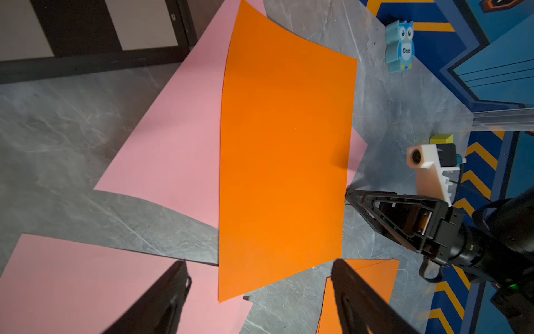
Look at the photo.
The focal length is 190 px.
**Question:** Suppose the picture is rotated 270 degrees clockwise. Is the pink paper at column 71, row 285 then in the bottom or top half?
**Answer:** bottom

**Question:** Does moving the pink paper at column 71, row 285 to the image centre require decreasing its x-coordinate?
**Answer:** no

